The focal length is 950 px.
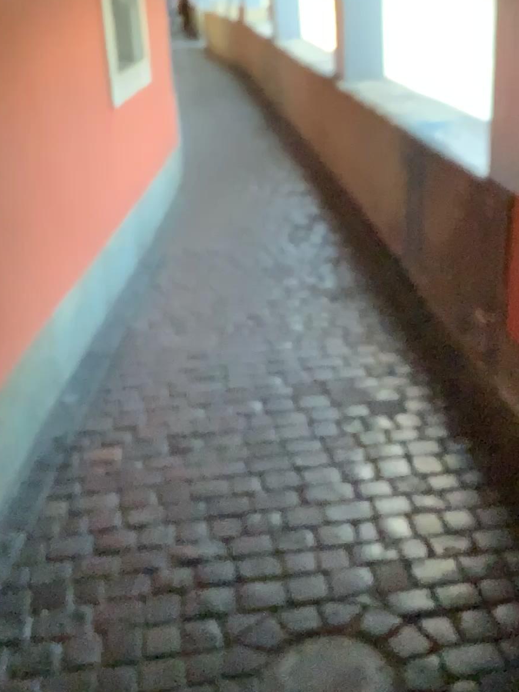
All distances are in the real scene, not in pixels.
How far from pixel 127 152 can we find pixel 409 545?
245 cm

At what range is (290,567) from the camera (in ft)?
7.34

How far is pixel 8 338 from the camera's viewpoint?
2606mm

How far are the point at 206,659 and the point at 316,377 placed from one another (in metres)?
1.34

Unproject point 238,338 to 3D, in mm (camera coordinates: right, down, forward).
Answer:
(-79, -30, 3488)

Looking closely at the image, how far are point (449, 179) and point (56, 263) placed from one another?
1.44 metres

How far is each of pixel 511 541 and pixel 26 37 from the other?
1955 millimetres

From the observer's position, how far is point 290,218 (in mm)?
4614

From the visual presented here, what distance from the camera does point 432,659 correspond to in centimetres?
192

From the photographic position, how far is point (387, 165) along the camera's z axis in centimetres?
439

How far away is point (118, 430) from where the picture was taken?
9.59 ft

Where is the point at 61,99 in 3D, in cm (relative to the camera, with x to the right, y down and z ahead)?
(-67, -83, 317)

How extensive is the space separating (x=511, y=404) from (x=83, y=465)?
1265 millimetres

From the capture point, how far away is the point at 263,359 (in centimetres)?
331

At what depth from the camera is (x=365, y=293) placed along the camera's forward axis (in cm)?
384

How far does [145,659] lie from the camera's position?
198 cm

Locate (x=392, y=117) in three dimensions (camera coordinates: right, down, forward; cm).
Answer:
(63, -109, 444)
